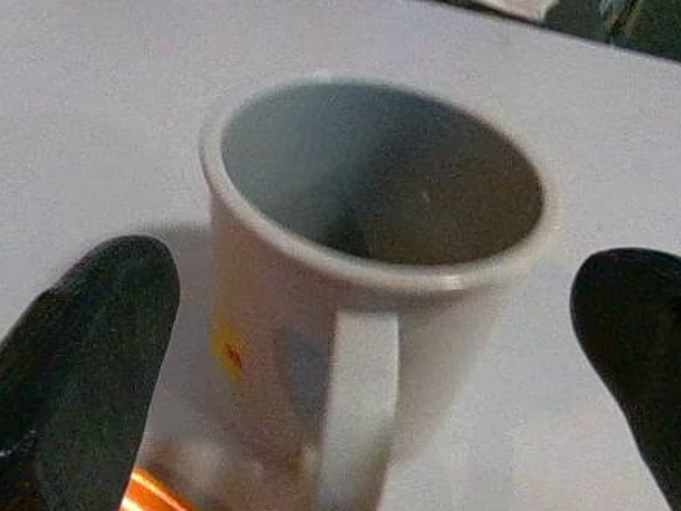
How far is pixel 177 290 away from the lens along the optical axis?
10.1 cm

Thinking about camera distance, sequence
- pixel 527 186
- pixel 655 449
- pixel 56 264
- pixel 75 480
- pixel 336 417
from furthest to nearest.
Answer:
pixel 56 264 → pixel 527 186 → pixel 336 417 → pixel 655 449 → pixel 75 480

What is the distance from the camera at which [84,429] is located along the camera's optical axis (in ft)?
0.219

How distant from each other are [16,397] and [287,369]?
3.33 inches

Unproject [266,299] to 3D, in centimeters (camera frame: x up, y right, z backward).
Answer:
(-0.9, -1.5, -13.1)

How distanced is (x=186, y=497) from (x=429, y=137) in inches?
4.43

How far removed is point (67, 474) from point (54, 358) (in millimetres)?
12

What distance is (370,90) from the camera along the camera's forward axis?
16.9 centimetres

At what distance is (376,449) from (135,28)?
0.318 metres

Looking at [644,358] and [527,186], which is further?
[527,186]

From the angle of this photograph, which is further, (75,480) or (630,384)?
(630,384)

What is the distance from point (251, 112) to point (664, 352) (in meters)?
0.107

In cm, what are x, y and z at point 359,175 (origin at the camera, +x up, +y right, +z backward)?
(2.2, 0.5, -17.8)

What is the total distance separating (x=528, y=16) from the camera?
0.515 m

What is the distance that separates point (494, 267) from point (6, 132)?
0.727 feet

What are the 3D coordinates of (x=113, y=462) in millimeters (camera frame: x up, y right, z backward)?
(-25, -27, -76)

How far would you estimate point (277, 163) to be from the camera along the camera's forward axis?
0.163 m

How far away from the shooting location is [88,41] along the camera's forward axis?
13.04 inches

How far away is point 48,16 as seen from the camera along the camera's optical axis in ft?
1.132

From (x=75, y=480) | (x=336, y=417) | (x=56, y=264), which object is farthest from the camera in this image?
(x=56, y=264)

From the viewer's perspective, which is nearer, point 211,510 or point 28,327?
point 28,327

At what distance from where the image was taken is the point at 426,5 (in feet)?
1.523

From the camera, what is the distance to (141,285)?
8.4 cm
